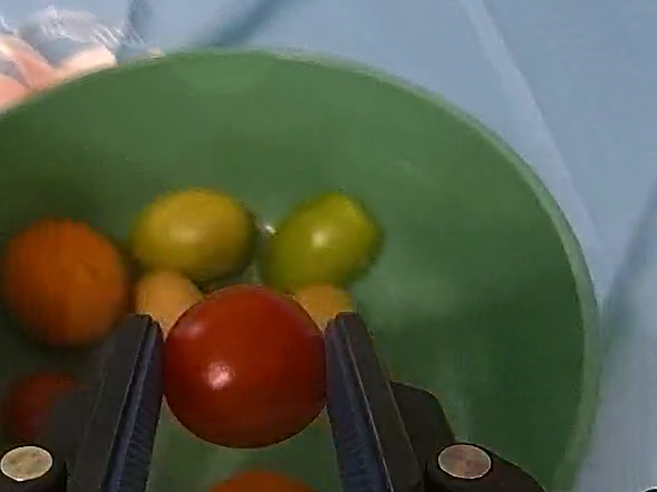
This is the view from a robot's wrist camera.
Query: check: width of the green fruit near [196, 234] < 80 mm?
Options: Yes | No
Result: Yes
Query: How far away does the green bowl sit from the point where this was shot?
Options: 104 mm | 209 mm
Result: 209 mm
